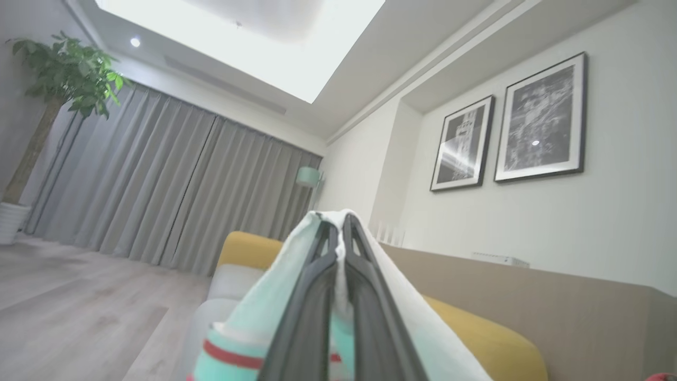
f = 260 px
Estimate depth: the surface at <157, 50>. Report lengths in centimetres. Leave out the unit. 286.6
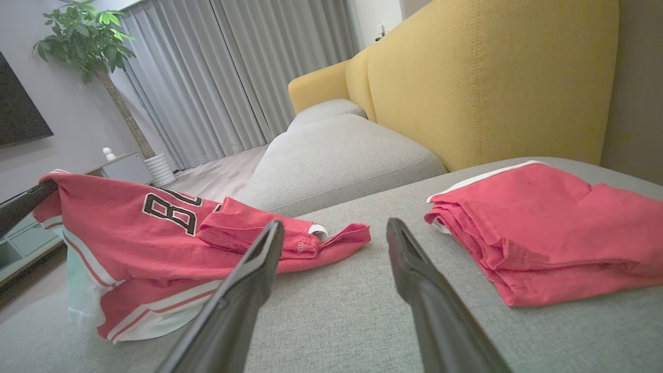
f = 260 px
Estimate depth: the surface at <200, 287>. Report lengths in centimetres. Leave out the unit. 26.2
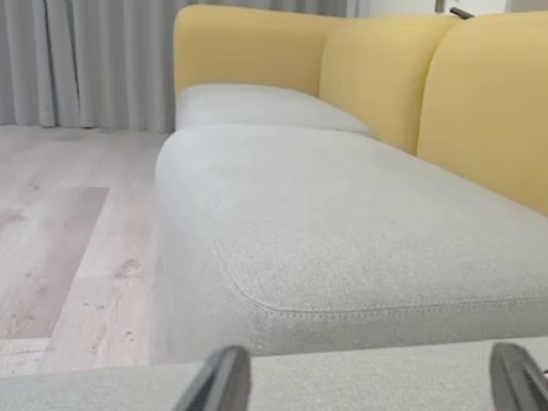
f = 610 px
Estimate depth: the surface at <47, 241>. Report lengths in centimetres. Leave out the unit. 172.6
